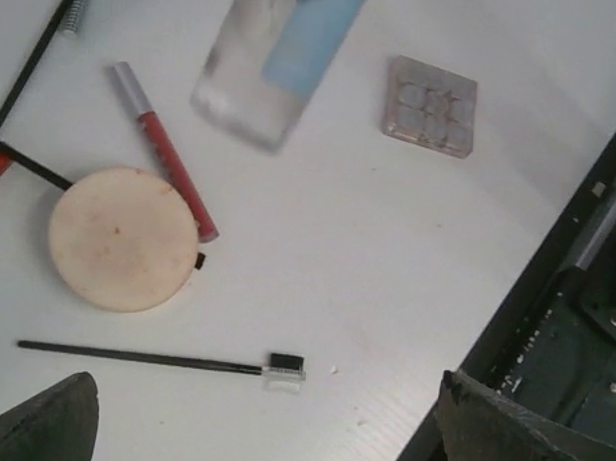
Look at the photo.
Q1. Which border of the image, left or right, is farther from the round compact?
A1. right

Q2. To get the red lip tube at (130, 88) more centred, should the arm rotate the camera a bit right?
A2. no

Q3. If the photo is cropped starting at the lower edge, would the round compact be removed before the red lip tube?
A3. yes

